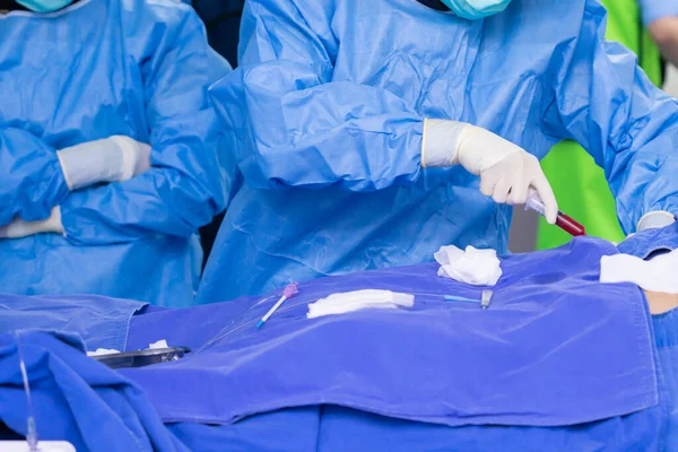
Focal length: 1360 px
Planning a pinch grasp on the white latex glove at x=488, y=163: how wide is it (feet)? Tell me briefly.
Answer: The true width of the white latex glove at x=488, y=163 is 0.3 ft.
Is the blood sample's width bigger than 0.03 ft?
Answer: Yes.
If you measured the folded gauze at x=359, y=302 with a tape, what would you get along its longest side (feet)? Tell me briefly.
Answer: A ruler laid along the folded gauze at x=359, y=302 would read about 0.4 ft.
